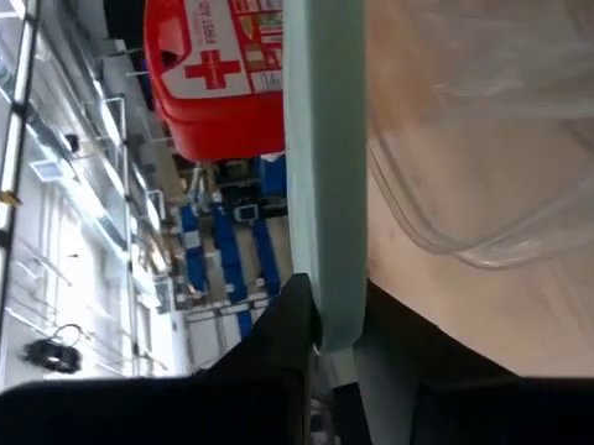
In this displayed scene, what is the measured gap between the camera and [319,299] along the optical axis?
0.253 feet

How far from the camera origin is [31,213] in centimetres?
382.7

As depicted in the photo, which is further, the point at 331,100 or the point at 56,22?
the point at 56,22

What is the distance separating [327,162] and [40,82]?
5005 millimetres

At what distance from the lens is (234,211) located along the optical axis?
12.768ft

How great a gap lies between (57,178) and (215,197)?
1766 mm

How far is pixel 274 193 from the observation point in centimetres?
365.1

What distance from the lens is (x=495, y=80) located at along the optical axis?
6.88 inches

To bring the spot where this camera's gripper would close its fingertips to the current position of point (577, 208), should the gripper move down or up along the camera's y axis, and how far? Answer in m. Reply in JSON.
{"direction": "up", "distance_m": 0.025}

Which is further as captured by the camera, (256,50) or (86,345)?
(86,345)

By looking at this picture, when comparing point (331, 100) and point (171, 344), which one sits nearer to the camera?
point (331, 100)

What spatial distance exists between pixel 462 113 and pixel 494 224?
0.193 feet

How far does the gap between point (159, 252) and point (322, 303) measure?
5082 millimetres

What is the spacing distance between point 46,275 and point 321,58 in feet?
14.669

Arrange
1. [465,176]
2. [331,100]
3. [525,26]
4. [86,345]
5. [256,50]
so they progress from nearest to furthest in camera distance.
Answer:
1. [331,100]
2. [525,26]
3. [465,176]
4. [256,50]
5. [86,345]

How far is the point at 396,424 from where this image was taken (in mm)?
72

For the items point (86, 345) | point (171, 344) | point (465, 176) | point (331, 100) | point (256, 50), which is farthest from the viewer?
point (171, 344)

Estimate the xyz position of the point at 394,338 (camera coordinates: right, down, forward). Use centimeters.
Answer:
(1.8, 2.1, 7.2)

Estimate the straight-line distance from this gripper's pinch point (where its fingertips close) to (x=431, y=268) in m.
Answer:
0.175

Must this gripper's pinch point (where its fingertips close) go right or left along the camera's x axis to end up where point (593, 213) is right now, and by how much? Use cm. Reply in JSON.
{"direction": "right", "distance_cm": 9.3}

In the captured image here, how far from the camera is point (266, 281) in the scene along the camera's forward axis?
15.548 feet

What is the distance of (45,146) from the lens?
151.31 inches

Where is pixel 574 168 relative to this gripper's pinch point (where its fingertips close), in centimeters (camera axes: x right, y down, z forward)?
(8.9, -4.0, 3.4)

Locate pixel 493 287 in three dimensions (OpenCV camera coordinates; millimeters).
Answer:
(100, 33, 202)

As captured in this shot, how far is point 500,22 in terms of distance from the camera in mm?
165

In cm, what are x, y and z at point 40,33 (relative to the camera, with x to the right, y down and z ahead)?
(-246.8, -181.4, 387.1)

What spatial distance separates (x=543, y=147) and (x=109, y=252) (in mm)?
5271
